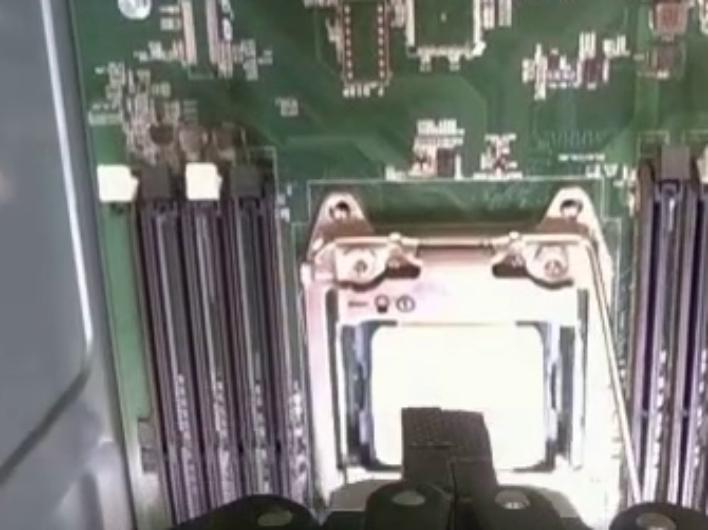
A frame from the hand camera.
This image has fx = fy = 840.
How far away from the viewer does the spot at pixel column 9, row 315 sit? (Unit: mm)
~178 millimetres
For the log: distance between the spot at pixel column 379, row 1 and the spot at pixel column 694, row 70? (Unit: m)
~0.074 metres
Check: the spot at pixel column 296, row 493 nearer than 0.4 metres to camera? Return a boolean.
true
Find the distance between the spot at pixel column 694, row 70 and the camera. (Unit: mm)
~186 millimetres
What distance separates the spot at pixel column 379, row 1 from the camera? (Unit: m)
~0.187 metres
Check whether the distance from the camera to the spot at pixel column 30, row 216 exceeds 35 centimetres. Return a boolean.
false
